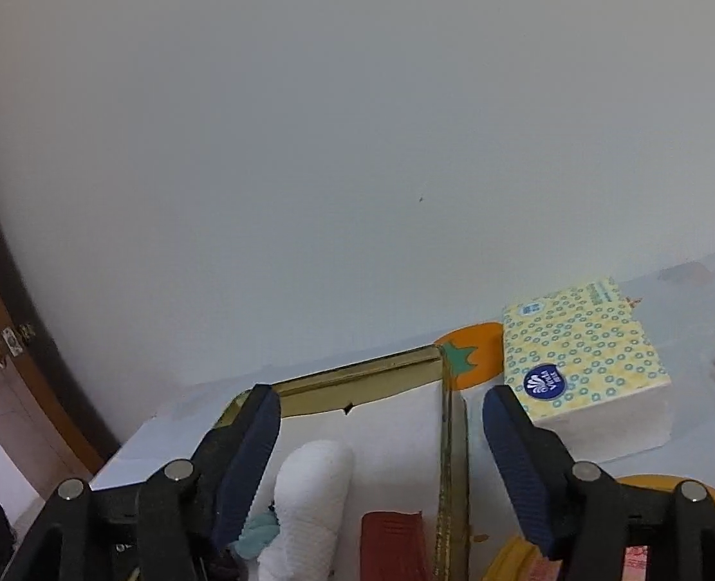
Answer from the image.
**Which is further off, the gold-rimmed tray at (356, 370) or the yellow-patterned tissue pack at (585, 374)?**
My answer is the gold-rimmed tray.

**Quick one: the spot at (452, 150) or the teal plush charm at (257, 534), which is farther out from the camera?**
I'd go with the spot at (452, 150).

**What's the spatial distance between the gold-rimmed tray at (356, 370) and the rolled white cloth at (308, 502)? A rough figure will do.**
Around 0.12m.

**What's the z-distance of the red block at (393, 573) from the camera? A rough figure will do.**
It's 0.15m away.

